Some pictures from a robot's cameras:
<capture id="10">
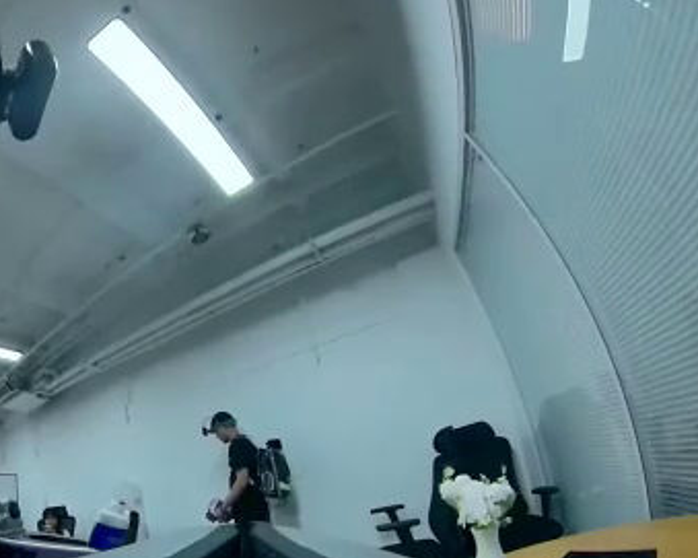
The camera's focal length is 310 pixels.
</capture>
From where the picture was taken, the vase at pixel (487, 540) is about 0.51 metres away.
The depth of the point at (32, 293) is 2.52 metres.
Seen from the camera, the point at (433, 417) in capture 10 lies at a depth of 2.29 metres.
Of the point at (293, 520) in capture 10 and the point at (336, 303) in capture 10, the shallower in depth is the point at (293, 520) in capture 10.
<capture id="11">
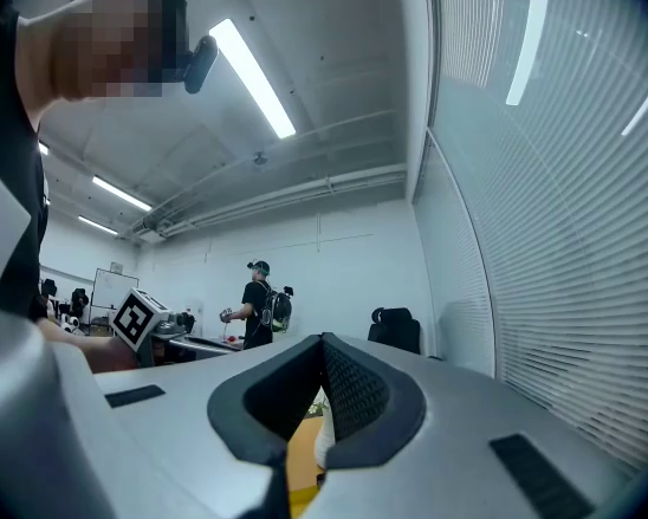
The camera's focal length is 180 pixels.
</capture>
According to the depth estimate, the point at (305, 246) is 2.67 metres from the camera.
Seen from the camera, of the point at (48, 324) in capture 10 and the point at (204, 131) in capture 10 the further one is the point at (48, 324) in capture 10.
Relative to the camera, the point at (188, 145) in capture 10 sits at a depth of 1.61 metres.
